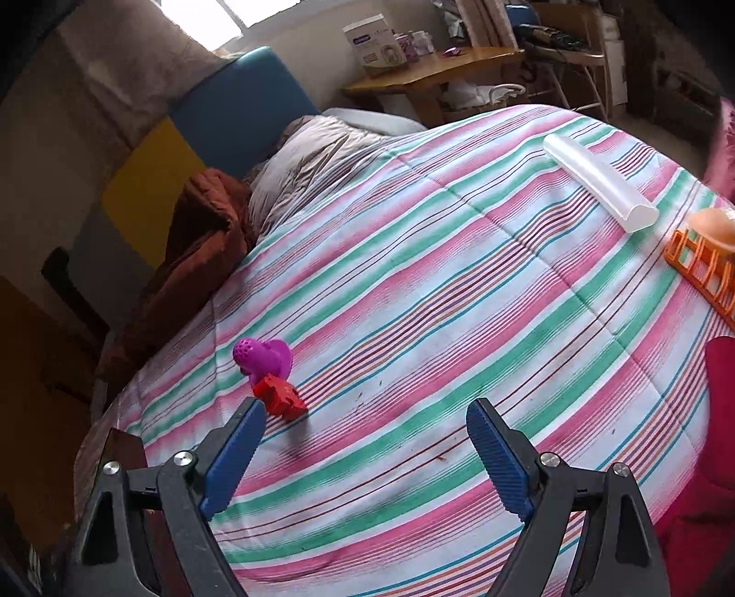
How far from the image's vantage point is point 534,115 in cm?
28.9

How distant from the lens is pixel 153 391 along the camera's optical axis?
0.340 m

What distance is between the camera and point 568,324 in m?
0.160

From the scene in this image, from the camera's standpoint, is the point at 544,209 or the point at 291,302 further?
the point at 291,302

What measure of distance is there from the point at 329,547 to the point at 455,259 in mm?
247

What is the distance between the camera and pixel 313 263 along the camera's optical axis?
1.007ft

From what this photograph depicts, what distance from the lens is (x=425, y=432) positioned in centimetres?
17.2

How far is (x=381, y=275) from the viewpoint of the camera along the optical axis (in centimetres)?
25.6

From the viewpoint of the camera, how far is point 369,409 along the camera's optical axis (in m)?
0.199

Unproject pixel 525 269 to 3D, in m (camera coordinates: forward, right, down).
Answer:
(0.195, 0.126, -0.041)

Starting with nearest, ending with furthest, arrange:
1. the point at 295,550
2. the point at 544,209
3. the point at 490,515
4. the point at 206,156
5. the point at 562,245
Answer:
the point at 490,515
the point at 295,550
the point at 562,245
the point at 544,209
the point at 206,156

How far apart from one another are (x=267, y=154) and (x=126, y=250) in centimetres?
57.8

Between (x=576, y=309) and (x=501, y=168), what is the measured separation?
7.65 inches

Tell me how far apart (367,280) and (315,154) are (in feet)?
1.129

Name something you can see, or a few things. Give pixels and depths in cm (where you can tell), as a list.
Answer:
- partly cropped orange rack (701, 271)
- purple toy (264, 357): 24.3 cm
- clear tube (597, 182)
- red toy (280, 400): 19.5 cm

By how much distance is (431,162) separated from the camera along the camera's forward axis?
317 millimetres

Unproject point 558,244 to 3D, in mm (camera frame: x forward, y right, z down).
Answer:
(190, 161, -65)

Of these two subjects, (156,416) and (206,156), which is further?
(206,156)
